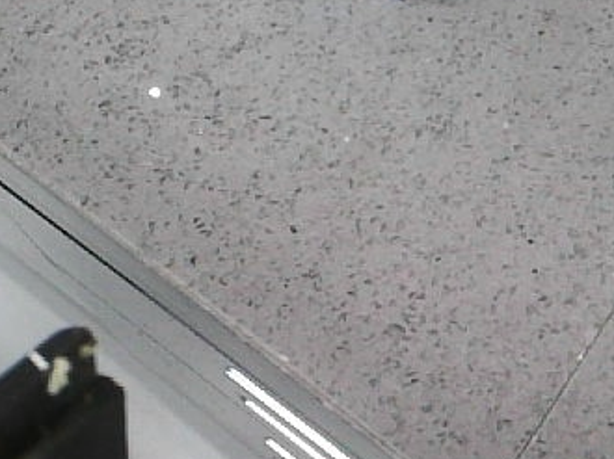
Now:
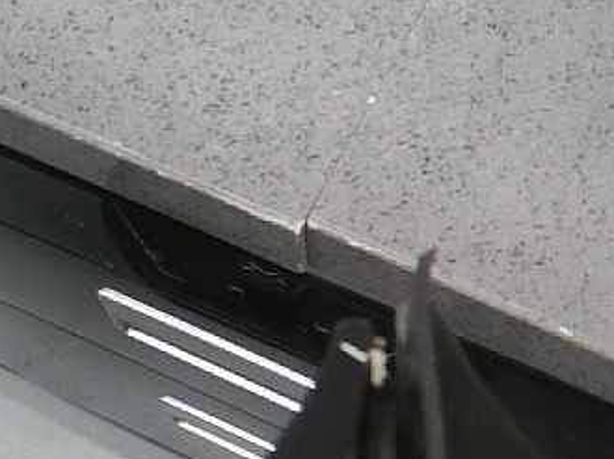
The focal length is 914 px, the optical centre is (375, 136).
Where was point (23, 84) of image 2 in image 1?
[192, 260]
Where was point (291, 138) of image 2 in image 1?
[481, 390]
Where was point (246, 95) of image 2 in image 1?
[436, 320]
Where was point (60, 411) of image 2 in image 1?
[161, 387]
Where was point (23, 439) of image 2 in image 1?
hidden
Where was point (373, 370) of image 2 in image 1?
on the gripper
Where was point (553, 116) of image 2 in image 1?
out of view
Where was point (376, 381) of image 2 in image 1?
on the gripper
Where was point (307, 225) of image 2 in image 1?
out of view
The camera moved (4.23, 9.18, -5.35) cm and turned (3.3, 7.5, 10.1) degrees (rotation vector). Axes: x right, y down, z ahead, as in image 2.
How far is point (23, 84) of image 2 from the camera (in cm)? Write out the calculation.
Match in image 1: (192, 260)
Lens distortion: small
Without the rotation = (192, 260) rotated by (-3.3, -7.5, -10.1) degrees = (92, 362)
Parallax in y = 362 - 84 = 278 px
Pixels from centre = 362 - 136 = 226 px
Depth = (focal length * move down - pixels from centre * move ahead) / parallax = (914 * 9.18 - 226 * (-5.35)) / 278 = (8390.52 - (-1209.1)) / 278 = 9599.62 / 278 = 34.5 cm
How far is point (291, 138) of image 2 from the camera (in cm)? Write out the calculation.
Match in image 1: (481, 390)
Lens distortion: small
Without the rotation = (481, 390) rotated by (-3.3, -7.5, -10.1) degrees = (410, 432)
Parallax in y = 432 - 138 = 294 px
Pixels from centre = 432 - 136 = 296 px
Depth = (focal length * move down - pixels from centre * move ahead) / parallax = (914 * 9.18 - 296 * (-5.35)) / 294 = (8390.52 - (-1583.6)) / 294 = 9974.12 / 294 = 33.9 cm
